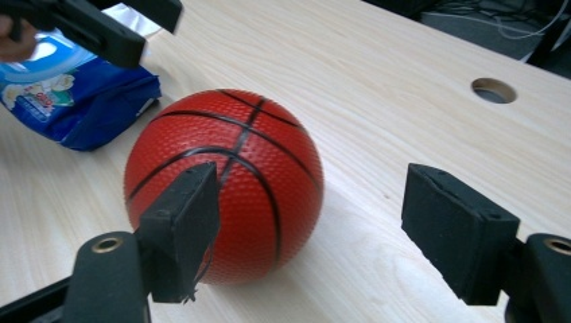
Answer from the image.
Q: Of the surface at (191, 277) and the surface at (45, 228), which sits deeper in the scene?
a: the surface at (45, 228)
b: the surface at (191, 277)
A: a
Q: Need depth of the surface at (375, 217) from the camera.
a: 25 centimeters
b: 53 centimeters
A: a
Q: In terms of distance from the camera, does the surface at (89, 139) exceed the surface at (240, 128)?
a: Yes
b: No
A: a
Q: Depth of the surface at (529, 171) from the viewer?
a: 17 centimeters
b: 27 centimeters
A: b
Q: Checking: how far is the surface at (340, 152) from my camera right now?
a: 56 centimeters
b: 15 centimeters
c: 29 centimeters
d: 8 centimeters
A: c
